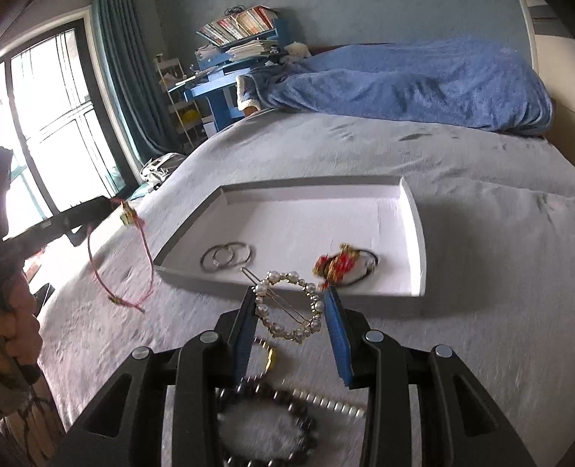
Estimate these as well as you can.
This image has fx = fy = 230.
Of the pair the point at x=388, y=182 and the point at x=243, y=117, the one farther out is the point at x=243, y=117.
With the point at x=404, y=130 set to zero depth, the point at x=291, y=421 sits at -417 mm.
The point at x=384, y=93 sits 698 mm from the camera.
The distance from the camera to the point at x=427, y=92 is 616 mm.
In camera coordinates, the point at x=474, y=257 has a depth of 194 mm.
